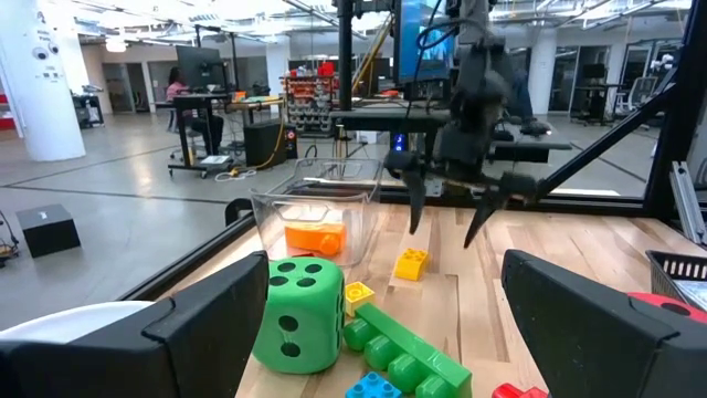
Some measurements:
camera range to the orange brick near (315, 237) = 0.51 metres
closer to viewer the bright green dice cube near (295, 313) vs the spot at (74, 253) = The bright green dice cube near (295, 313)
the spot at (115, 200) depth value = 3.42 metres
greater camera distance (the spot at (44, 105), the spot at (254, 230)) = The spot at (44, 105)
